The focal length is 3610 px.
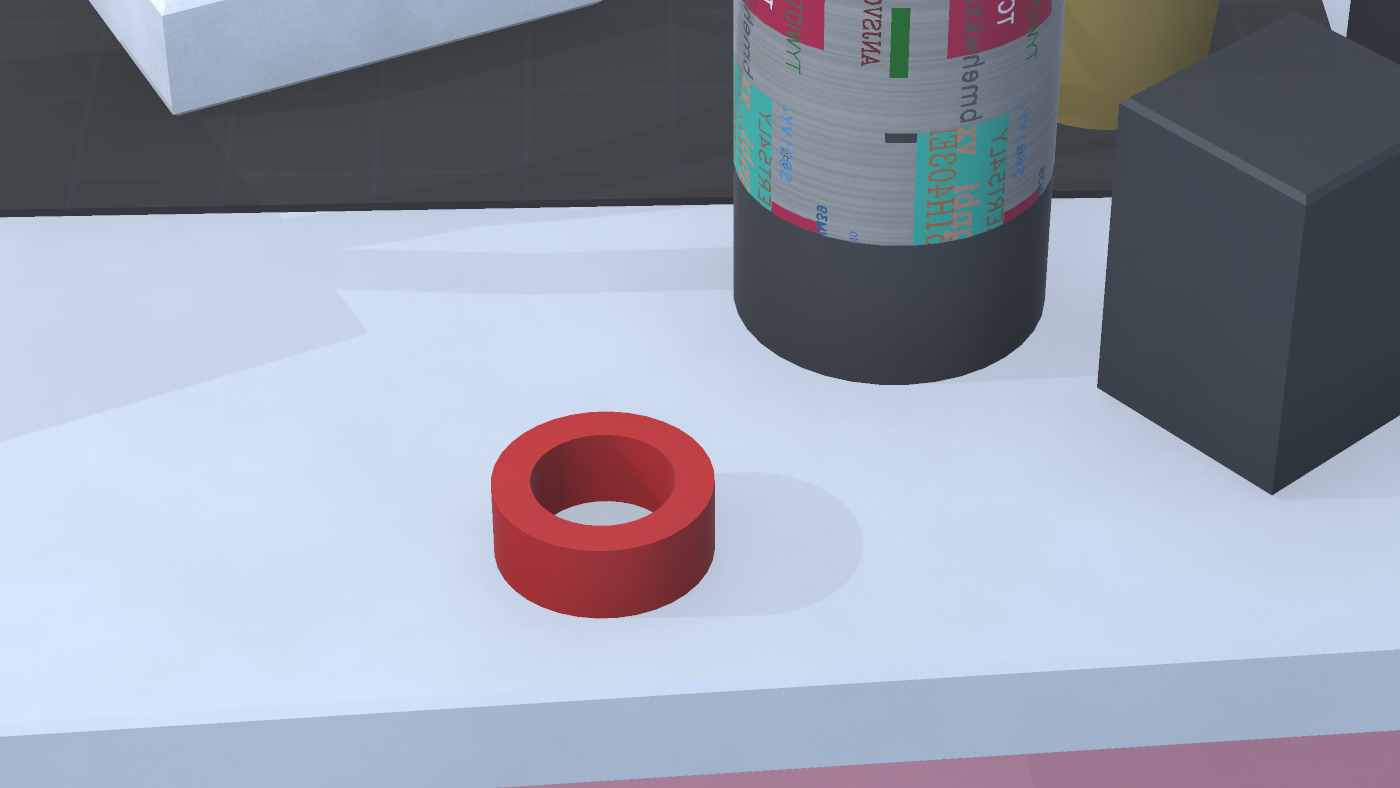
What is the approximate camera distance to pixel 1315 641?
2.549 feet

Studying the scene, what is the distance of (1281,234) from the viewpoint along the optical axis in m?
0.776

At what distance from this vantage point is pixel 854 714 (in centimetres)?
77.5

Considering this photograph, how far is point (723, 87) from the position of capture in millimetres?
951

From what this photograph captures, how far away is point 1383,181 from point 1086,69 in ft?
0.493

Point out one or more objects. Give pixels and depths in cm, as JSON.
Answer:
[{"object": "block", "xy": [1259, 252], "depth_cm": 78.4}]

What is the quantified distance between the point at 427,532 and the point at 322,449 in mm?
40

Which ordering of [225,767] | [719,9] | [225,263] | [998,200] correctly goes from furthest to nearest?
[719,9]
[225,263]
[998,200]
[225,767]

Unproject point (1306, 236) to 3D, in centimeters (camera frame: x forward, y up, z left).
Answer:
(77.3, 3.4, -13.0)

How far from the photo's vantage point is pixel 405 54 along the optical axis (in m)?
0.964

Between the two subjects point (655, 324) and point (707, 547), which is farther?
point (655, 324)

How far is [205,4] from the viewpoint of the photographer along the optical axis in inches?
36.37

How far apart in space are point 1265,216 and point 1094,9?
5.67 inches

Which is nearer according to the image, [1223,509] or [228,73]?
[1223,509]

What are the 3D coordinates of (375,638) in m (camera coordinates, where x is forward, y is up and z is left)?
(0.779, -0.053, 0.070)

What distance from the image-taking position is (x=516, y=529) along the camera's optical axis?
2.558 feet

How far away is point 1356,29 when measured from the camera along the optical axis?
93.9 centimetres

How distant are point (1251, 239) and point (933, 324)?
8.8 centimetres
